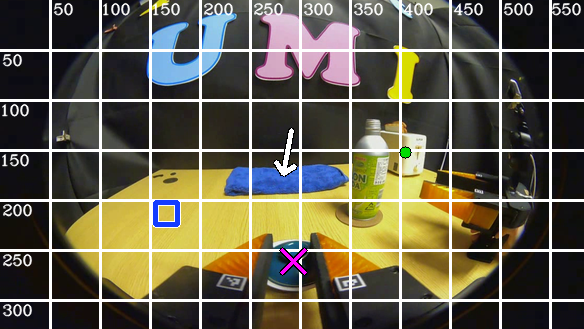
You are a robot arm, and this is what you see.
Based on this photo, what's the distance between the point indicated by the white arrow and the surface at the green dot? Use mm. 418 mm
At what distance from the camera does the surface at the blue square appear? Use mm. 263 mm
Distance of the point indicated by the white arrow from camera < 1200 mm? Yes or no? Yes
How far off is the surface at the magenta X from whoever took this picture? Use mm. 108 mm
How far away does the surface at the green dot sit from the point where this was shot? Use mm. 485 mm
